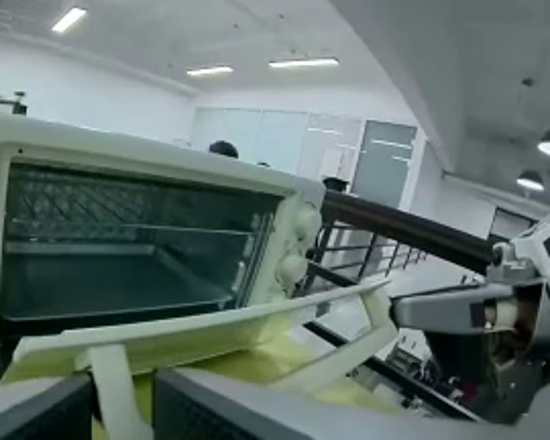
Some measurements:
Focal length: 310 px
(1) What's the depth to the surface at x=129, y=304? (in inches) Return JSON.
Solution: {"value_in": 13.2}
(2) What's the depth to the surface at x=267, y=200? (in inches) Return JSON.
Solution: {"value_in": 16.5}
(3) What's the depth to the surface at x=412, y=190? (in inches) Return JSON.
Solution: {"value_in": 210.3}
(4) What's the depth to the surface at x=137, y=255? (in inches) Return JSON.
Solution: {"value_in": 19.7}
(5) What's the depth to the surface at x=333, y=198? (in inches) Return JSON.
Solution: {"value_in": 40.3}
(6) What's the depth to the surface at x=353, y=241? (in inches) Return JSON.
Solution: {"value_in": 133.4}
